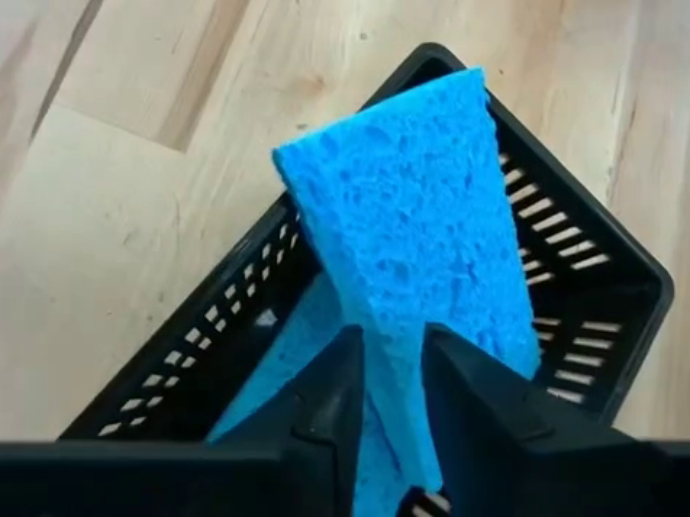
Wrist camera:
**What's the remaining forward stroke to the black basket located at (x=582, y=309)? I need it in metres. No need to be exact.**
0.04m.

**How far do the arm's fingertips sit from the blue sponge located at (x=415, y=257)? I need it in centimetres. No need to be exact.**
2cm.

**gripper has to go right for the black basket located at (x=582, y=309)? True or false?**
True.

